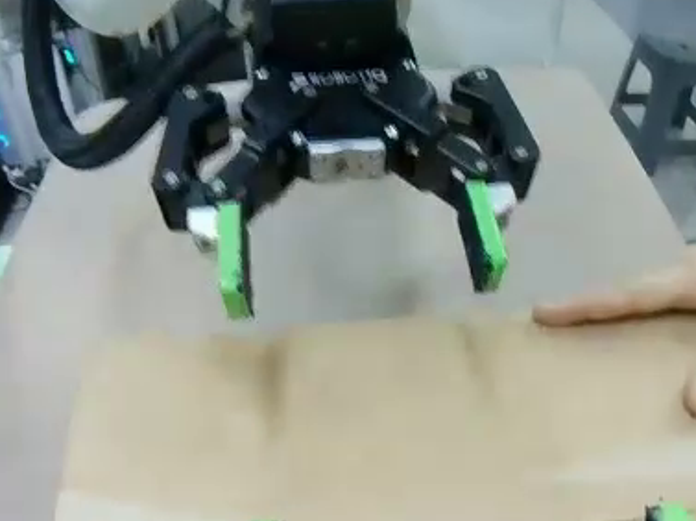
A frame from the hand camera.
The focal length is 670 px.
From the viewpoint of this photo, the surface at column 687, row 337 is 30.6 centimeters away.
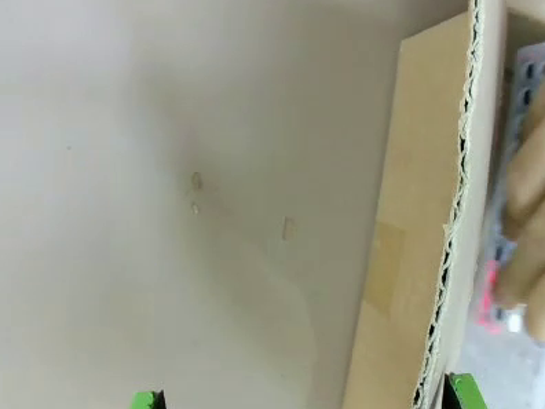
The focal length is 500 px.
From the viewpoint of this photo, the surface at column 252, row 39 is 26.9 centimeters away.
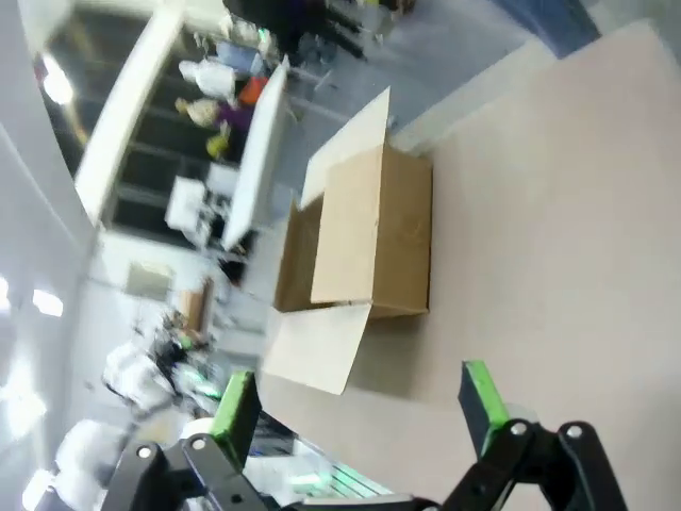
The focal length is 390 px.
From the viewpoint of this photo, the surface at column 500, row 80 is 167.1 centimeters away.
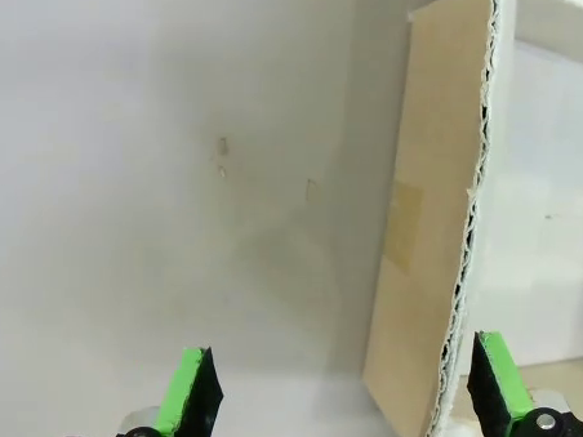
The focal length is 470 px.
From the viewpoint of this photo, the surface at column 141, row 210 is 26.1 centimeters away.
